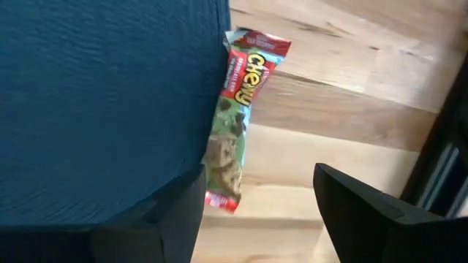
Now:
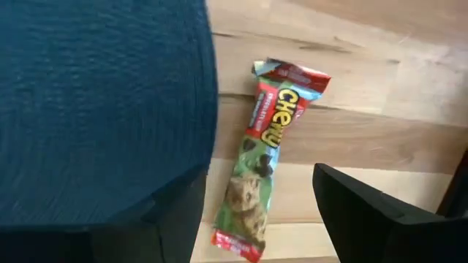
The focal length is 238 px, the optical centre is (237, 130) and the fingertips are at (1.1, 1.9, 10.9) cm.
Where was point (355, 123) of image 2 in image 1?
[340, 98]
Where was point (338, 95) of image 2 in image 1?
[327, 72]
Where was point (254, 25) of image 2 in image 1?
[264, 5]
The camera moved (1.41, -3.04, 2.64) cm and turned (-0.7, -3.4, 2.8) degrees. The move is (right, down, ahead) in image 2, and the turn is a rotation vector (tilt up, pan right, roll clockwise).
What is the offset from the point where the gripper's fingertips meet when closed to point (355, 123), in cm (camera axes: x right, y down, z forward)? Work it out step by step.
In image 1: (340, 98)
Lens distortion: small
With the camera's turn undone = (340, 98) rotated by (0.7, 3.4, -2.8) degrees = (356, 89)
Disparity in y = 89 − 123 = -34 px
Pixels from centre = 89 − 130 = -41 px
Depth = (focal length × move down − pixels from centre × move ahead) ÷ disparity = (238 × (-3.04) − (-41) × 2.64) ÷ (-34) = (-723.52 − (-108.24)) ÷ (-34) = -615.28 ÷ (-34) = 18.1 cm
Right of the camera = (x − centre x) × depth ÷ focal length = (355 − 237) × 18.1 ÷ 238 = 9.0 cm
Down from the camera = (y − centre y) × depth ÷ focal length = (123 − 130) × 18.1 ÷ 238 = -0.5 cm
From the fingertips = (right, down, depth) − fingertips = (9.0, -0.5, 18.1) − (1.1, 1.9, 10.9) = (7.9, -2.4, 7.2) cm
Would closing now pinch that exact spot? no
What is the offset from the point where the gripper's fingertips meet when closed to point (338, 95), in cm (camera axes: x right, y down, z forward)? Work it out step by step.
In image 1: (327, 72)
Lens distortion: small
With the camera's turn undone = (327, 72) rotated by (0.7, 3.4, -2.8) degrees = (341, 63)
Disparity in y = 63 − 95 = -32 px
Pixels from centre = 63 − 130 = -67 px
Depth = (focal length × move down − pixels from centre × move ahead) ÷ disparity = (238 × (-3.04) − (-67) × 2.64) ÷ (-32) = (-723.52 − (-176.88)) ÷ (-32) = -546.64 ÷ (-32) = 17.1 cm
Right of the camera = (x − centre x) × depth ÷ focal length = (338 − 237) × 17.1 ÷ 238 = 7.3 cm
Down from the camera = (y − centre y) × depth ÷ focal length = (95 − 130) × 17.1 ÷ 238 = -2.5 cm
From the fingertips = (right, down, depth) − fingertips = (7.3, -2.5, 17.1) − (1.1, 1.9, 10.9) = (6.2, -4.4, 6.2) cm
Would closing now pinch that exact spot? no
